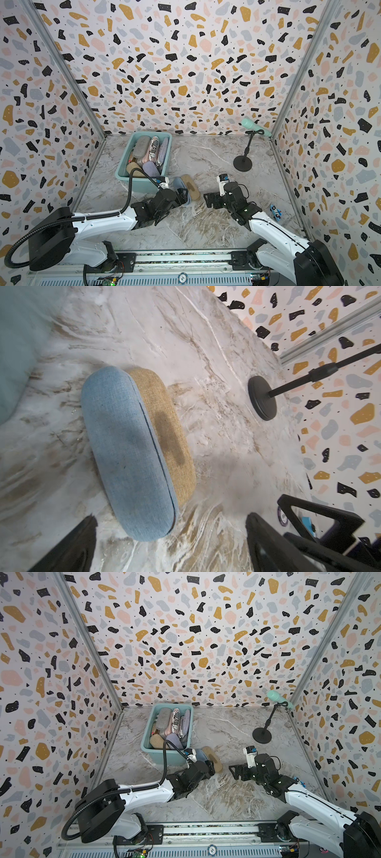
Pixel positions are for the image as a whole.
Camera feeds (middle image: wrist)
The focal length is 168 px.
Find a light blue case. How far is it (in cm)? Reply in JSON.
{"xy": [130, 453], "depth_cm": 14.8}
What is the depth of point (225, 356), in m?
0.393
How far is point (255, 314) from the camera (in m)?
0.529
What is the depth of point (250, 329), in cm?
52.9
